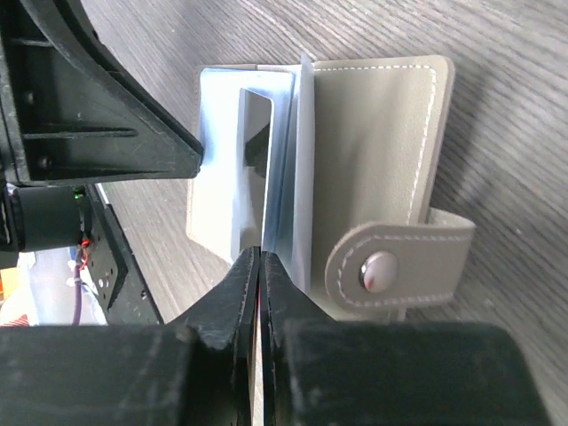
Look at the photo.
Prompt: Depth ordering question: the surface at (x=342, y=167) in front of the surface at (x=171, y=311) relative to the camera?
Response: Yes.

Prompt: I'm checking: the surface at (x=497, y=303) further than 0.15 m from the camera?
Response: No.

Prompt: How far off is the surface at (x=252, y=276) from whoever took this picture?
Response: Approx. 0.111 m.

